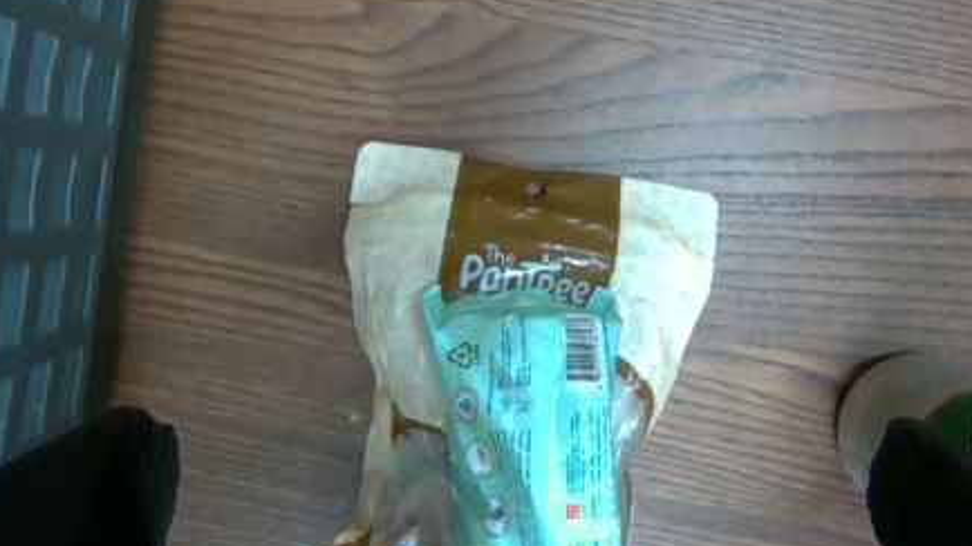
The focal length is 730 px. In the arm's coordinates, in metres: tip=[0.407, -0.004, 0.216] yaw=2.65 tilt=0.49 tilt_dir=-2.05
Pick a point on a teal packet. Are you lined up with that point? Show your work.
Teal packet: pixel (525, 347)
Spot straight below the gripper: (514, 301)
Offset right in the image ≈ 0.004 m
Offset up in the image ≈ -0.016 m
Image right, in the arm's axes = (cos(yaw), sin(yaw)) = (cos(2.65), sin(2.65)) = (-0.882, 0.472)
Image up, in the arm's axes = (-sin(yaw), cos(yaw)) = (-0.472, -0.882)
Move = offset right · image right + offset up · image up = 0.004 · (-0.882, 0.472) + (-0.016) · (-0.472, -0.882) = (0.004, 0.016) m
Target = tip + move = (0.407, -0.004) + (0.004, 0.016) = (0.411, 0.012) m
Distance to move = √(0.004² + 0.016²) = 0.016 m
Lined up (within 0.02 m)? 0.016 < 0.02, so yes
